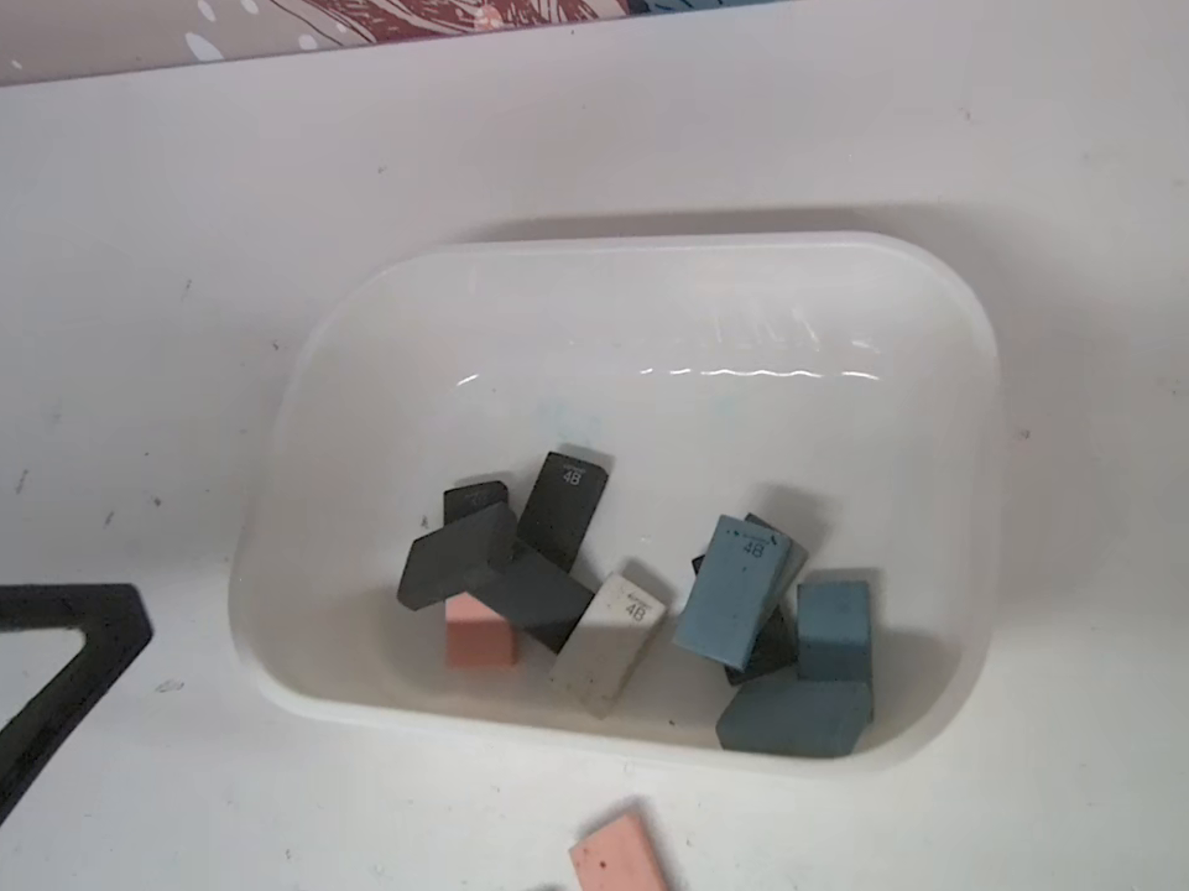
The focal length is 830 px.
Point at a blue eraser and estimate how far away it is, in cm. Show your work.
Position in the image: (733, 599)
Edge pixels: (707, 657), (761, 526)
Size in pixels = sqrt((761 - 707)^2 + (657 - 526)^2) = 142 px
True size ≈ 4.4 cm
Depth = focal length * true size / size in pixels = 830 * 4.4 / 142 = 25.7 cm
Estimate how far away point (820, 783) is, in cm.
27.8
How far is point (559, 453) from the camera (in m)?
0.330
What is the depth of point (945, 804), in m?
0.268
